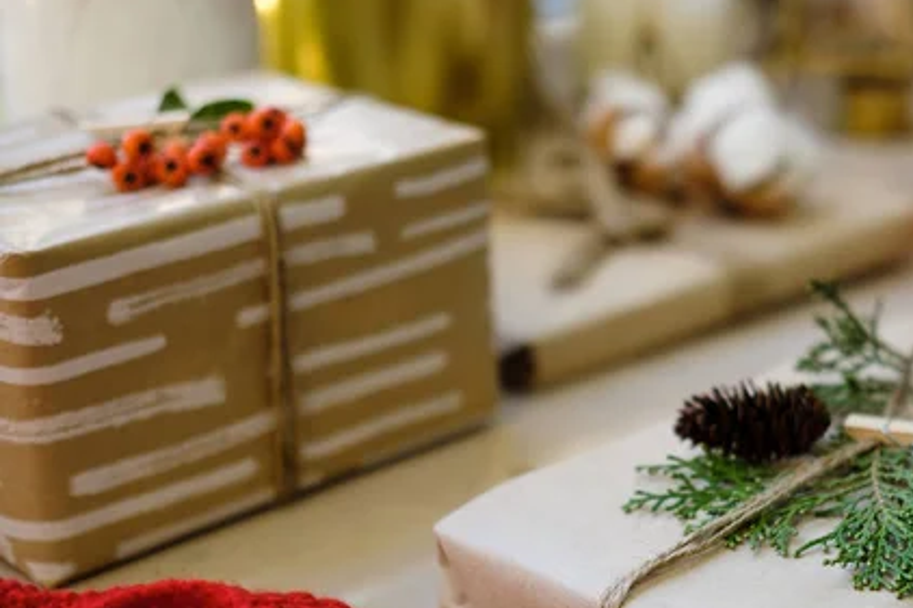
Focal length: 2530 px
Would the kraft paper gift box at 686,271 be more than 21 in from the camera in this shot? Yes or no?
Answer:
Yes.
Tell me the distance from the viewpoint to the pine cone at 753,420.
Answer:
35.3 in.
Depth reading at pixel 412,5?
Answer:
47.1 in.
